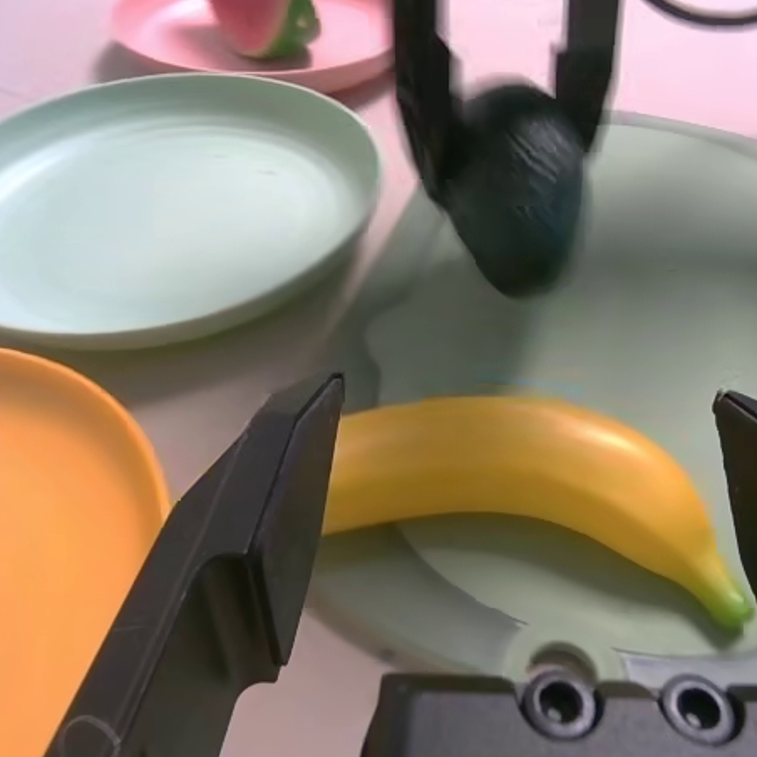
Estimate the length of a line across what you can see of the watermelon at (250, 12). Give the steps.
Actual size: about 5.8 cm
Opposite edges: (213, 12), (317, 12)
Apparent size = 317 - 213 = 104 px
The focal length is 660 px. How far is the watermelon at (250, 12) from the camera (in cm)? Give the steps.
Distance from the camera = focal length * actual size / apparent size = 660 * 5.8 / 104 = 36.8 cm
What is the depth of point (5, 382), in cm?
20.6
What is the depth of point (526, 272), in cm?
24.1
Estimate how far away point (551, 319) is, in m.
0.27
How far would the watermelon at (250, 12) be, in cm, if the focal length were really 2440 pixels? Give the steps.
Distance from the camera = focal length * actual size / apparent size = 2440 * 5.8 / 104 = 136.1 cm
